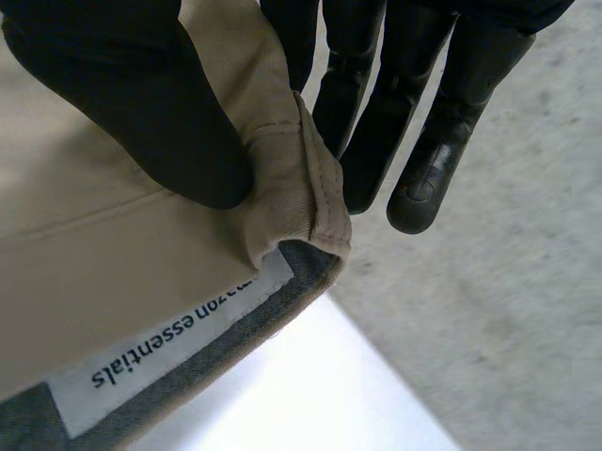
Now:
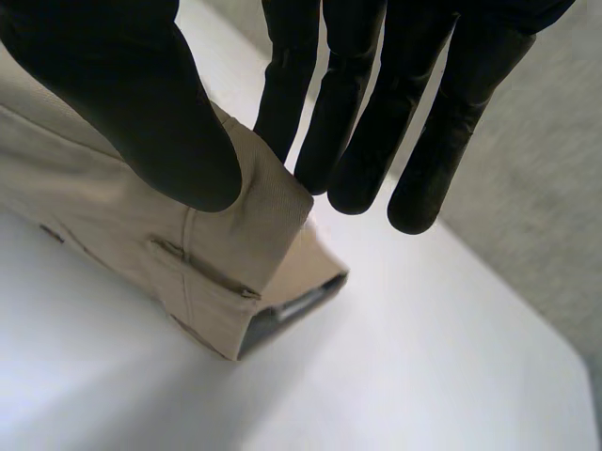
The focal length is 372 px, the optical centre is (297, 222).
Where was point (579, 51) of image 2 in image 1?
[540, 145]
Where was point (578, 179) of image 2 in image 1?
[541, 302]
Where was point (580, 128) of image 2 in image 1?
[543, 237]
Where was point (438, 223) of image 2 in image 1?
[364, 342]
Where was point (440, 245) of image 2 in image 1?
[369, 381]
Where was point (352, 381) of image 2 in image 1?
out of view
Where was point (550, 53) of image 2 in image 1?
[508, 142]
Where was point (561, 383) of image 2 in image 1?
out of view
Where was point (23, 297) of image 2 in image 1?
out of view
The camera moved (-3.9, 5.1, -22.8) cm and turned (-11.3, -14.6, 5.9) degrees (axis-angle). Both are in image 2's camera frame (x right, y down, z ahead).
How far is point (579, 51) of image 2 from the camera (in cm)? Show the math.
Same point in image 1: (540, 145)
Lens distortion: small
Corrected for the turn = (540, 145) rotated by (11.3, 14.6, -5.9) degrees = (720, -8)
Disparity in x = 720 - 579 = 141 px
Pixels from centre = 720 - 297 = 423 px
Depth = (focal length · move right - pixels from centre · move ahead) / disparity = (372 · (-3.9) - 423 · (-22.8)) / 141 = (-1450.8 - (-9644.4)) / 141 = 8193.6 / 141 = 58.1 cm
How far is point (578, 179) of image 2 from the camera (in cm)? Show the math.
Same point in image 1: (541, 302)
Lens distortion: small
Corrected for the turn = (541, 302) rotated by (11.3, 14.6, -5.9) degrees = (706, 201)
Disparity in x = 706 - 578 = 128 px
Pixels from centre = 706 - 297 = 409 px
Depth = (focal length · move right - pixels from centre · move ahead) / disparity = (372 · (-3.9) - 409 · (-22.8)) / 128 = (-1450.8 - (-9325.2)) / 128 = 7874.4 / 128 = 61.5 cm
